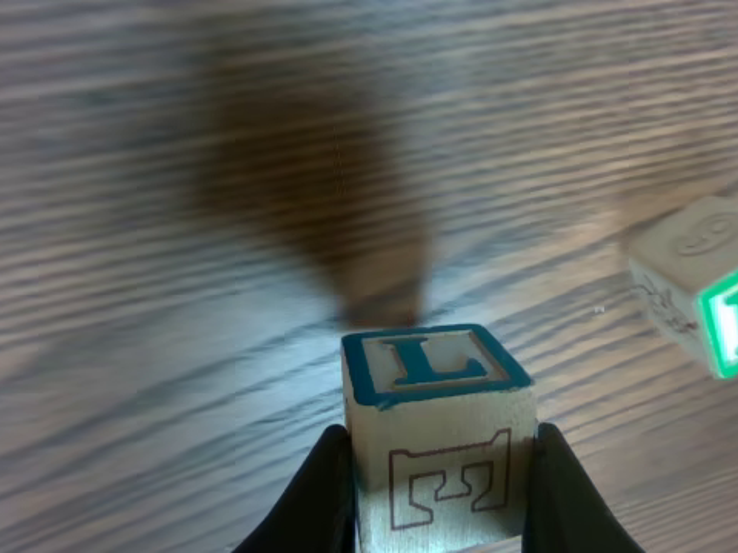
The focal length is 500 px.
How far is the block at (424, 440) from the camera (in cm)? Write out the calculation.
Physical size ≈ 3.0 cm
Edge pixels: (353, 446), (533, 431)
Size in the image = √((533 − 353)² + (446 − 431)²) = 181 px
Depth = focal length × physical size ÷ size in the image = 500 × 3.0 ÷ 181 = 8.3 cm
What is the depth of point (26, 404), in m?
0.12
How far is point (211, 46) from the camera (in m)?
0.10
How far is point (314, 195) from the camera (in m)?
0.11
